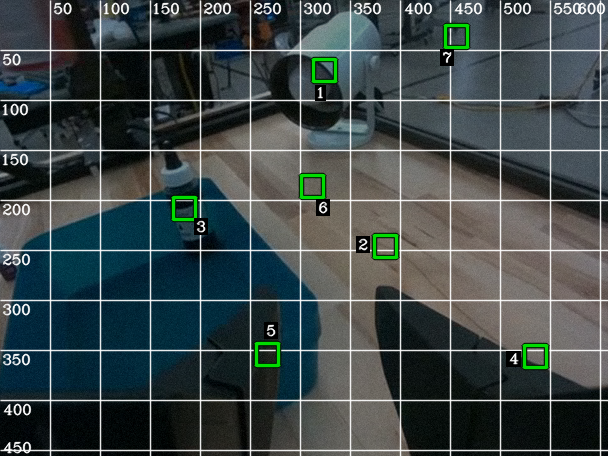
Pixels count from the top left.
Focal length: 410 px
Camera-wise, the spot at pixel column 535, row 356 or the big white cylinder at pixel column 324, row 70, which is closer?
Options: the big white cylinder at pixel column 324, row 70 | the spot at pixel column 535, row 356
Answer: the spot at pixel column 535, row 356
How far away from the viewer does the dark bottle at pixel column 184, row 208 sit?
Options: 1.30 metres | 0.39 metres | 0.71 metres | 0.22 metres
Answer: 0.39 metres
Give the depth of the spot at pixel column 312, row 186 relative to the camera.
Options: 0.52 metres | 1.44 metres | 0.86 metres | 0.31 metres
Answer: 0.52 metres
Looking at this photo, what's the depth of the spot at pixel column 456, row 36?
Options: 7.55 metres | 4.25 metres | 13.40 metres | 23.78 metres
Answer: 4.25 metres
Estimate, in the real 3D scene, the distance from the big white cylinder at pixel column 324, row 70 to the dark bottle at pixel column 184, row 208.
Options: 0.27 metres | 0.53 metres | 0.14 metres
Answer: 0.27 metres
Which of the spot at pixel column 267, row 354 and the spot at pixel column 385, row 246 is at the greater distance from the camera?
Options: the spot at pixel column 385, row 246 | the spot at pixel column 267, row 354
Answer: the spot at pixel column 385, row 246
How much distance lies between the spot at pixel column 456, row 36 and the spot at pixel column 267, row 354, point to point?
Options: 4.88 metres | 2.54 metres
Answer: 4.88 metres
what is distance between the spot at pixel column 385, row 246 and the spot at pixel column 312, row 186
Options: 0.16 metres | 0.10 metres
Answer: 0.16 metres
